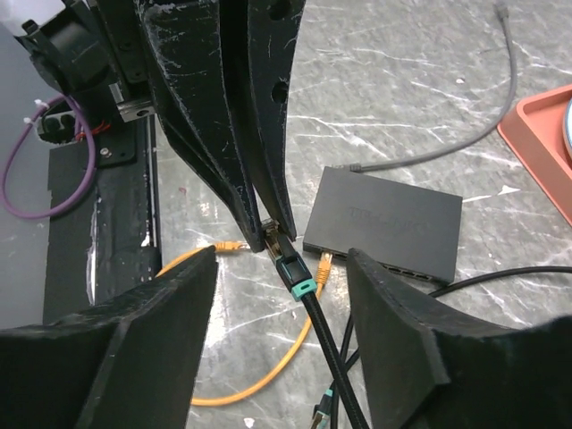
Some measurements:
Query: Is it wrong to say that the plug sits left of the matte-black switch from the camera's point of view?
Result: No
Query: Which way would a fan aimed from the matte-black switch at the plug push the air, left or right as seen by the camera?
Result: Left
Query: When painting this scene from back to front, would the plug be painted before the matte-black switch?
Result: No
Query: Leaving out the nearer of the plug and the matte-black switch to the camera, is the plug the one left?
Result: No
